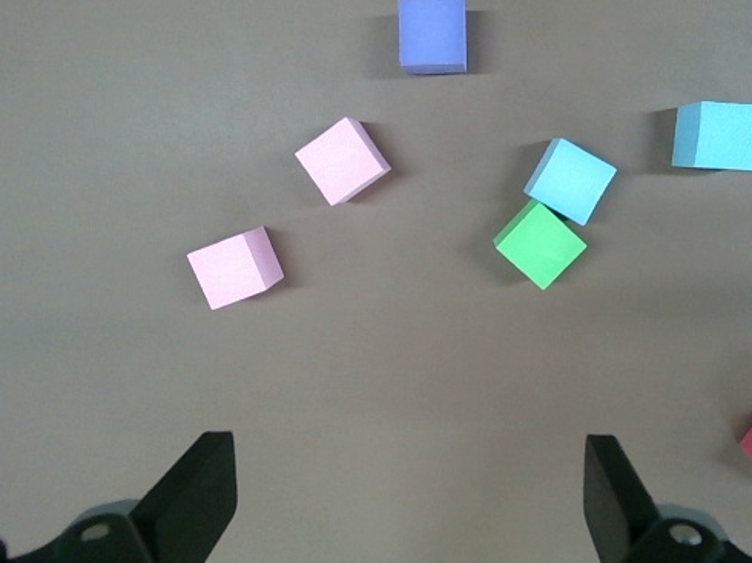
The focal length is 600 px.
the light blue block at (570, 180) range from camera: 550 mm
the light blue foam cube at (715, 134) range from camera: 536 mm
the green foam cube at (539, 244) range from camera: 560 mm
